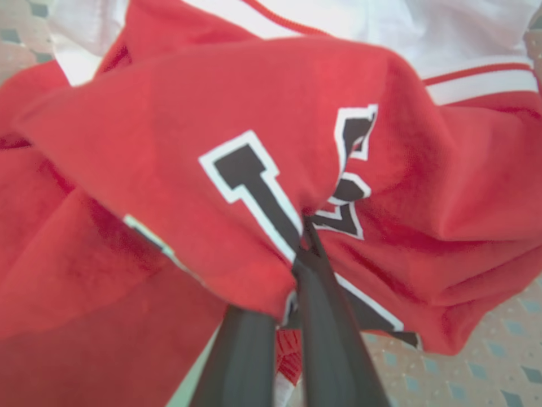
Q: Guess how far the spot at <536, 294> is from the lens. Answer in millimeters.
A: Approximately 98mm
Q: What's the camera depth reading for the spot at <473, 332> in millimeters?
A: Approximately 107mm
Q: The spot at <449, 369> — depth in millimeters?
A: Approximately 106mm
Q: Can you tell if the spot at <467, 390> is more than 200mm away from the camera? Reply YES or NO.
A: NO
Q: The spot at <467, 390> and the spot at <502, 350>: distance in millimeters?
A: Approximately 20mm
